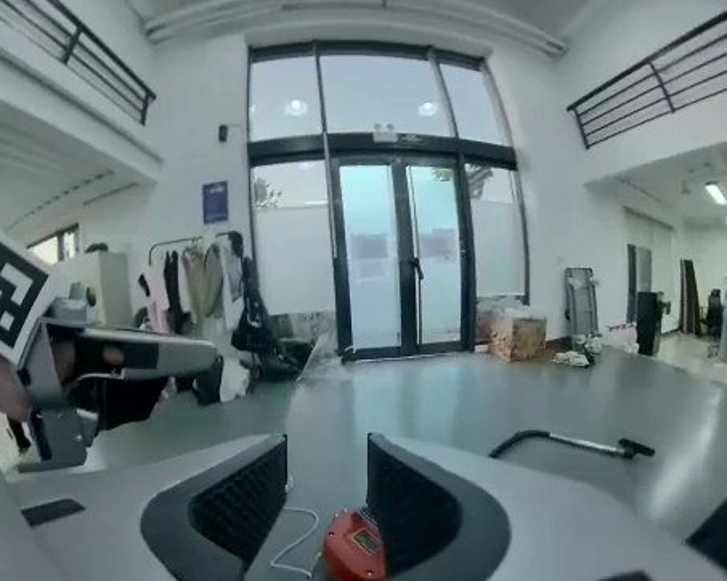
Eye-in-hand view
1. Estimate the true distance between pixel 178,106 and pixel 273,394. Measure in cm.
about 353.3 cm
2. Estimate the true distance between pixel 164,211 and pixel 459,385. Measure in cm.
about 354.6 cm
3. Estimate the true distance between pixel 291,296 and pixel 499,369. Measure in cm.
about 239.6 cm
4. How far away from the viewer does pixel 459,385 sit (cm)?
about 206.4 cm
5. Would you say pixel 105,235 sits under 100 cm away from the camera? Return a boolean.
false
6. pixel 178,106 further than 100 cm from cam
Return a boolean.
true
